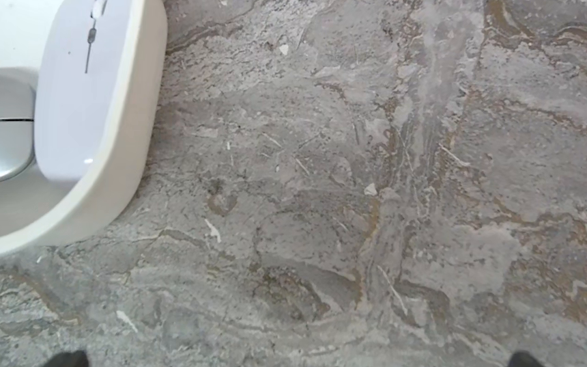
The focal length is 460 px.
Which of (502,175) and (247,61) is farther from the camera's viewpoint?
(247,61)

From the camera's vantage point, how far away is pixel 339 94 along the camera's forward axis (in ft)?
0.801

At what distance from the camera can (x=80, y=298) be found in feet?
0.762

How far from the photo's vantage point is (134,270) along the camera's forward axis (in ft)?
0.765

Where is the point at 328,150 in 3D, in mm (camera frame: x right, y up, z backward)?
(18, 18, -238)

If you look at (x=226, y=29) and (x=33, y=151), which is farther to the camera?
(x=226, y=29)

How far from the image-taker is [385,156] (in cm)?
23.6

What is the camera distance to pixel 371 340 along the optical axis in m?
0.220

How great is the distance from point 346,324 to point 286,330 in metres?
0.028

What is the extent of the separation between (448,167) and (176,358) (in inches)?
6.13

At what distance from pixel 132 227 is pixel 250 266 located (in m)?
0.063

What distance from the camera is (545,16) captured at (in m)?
0.245

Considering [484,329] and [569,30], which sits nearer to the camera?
[484,329]

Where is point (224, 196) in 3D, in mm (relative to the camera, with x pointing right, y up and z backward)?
(-36, -5, -237)

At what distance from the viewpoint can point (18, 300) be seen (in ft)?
0.769

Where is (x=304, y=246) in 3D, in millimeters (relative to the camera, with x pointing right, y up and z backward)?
(5, -27, -230)

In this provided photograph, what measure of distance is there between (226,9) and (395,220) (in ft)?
0.479

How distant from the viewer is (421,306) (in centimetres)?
22.1

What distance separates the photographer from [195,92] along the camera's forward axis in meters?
0.251

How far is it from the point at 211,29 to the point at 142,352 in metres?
0.160

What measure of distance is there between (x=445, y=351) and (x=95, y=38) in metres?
0.220
